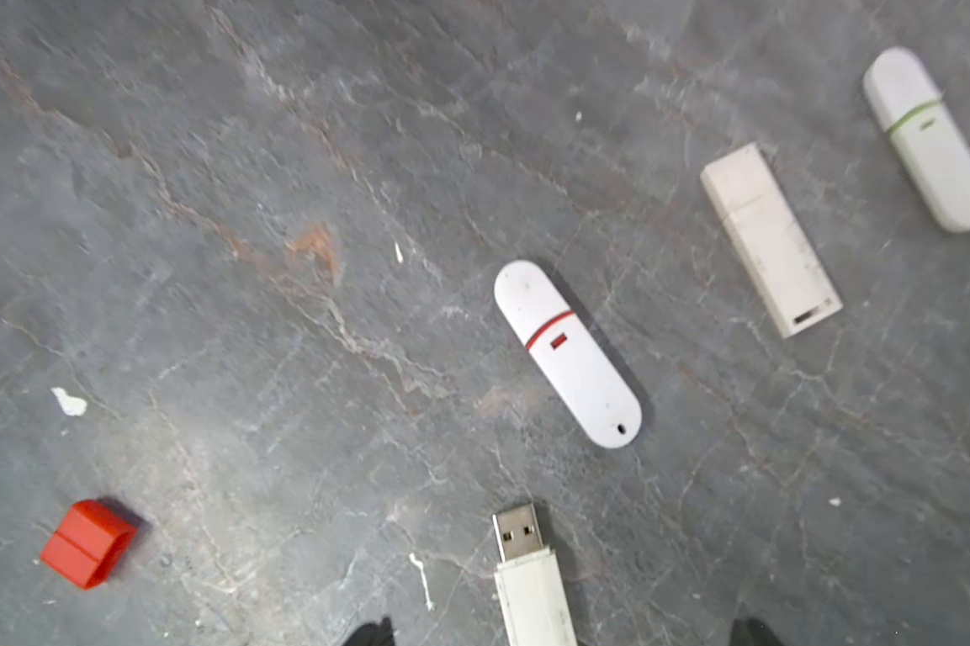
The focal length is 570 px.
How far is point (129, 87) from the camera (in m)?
0.185
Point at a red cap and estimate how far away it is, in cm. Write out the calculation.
Position in the image: (87, 544)
Edge pixels: (60, 524), (116, 563)
Span in pixels = sqrt((116 - 60)^2 + (563 - 524)^2) = 68 px
True span: about 1.8 cm
Depth = focal length * true span / span in pixels = 570 * 1.8 / 68 = 15.1 cm
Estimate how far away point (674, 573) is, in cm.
16.5
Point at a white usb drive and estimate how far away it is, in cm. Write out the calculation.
Position in the image: (542, 638)
Edge pixels: (504, 625), (567, 610)
Span in pixels = sqrt((567 - 504)^2 + (625 - 610)^2) = 65 px
True span: about 1.8 cm
Depth = focal length * true span / span in pixels = 570 * 1.8 / 65 = 15.8 cm
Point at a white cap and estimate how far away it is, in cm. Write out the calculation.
Position in the image: (901, 88)
Edge pixels: (869, 100), (924, 68)
Span in pixels = sqrt((924 - 869)^2 + (100 - 68)^2) = 64 px
True span: about 1.9 cm
Depth = focal length * true span / span in pixels = 570 * 1.9 / 64 = 16.9 cm
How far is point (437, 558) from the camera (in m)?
0.164
